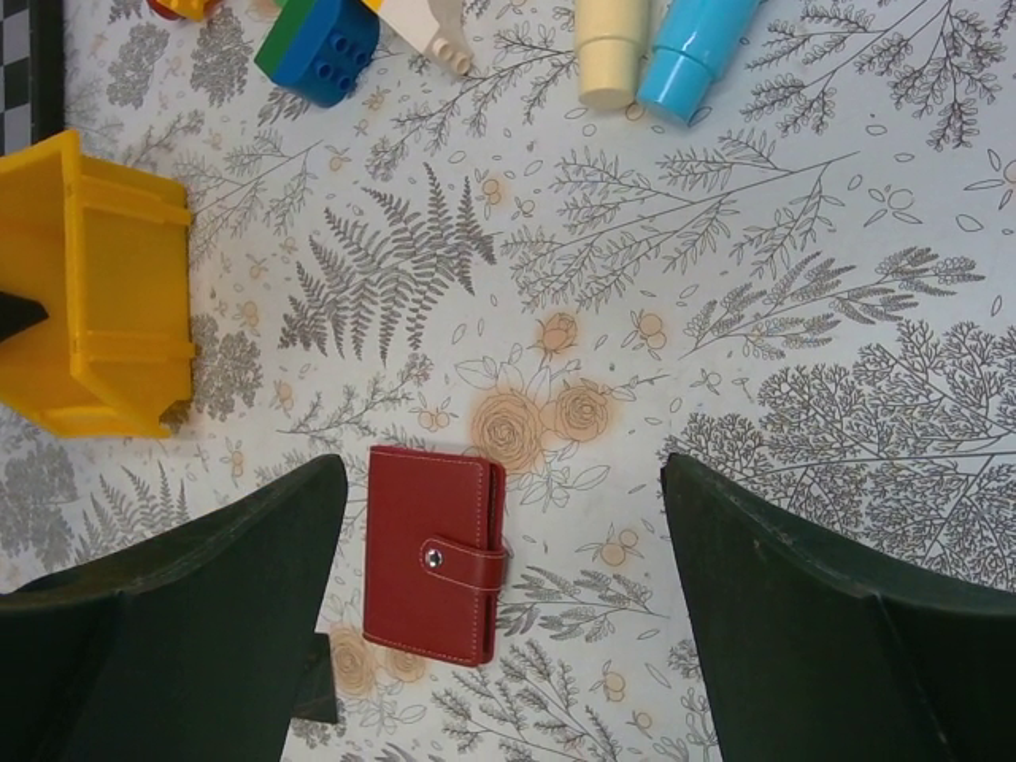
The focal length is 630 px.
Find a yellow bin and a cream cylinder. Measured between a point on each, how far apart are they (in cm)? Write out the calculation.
Yellow bin: at (92, 229), depth ≈ 36.4 cm
Cream cylinder: at (611, 27), depth ≈ 25.7 cm
Gap across the image ≈ 29.4 cm
Depth gap = 36.4 - 25.7 = 10.7 cm
Straight-line distance = sqrt(gap across the image^2 + depth gap^2) = sqrt(29.4^2 + 10.7^2) = 31.3 cm
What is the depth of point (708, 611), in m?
0.117
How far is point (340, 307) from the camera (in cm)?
36.1
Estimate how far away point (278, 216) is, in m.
0.383
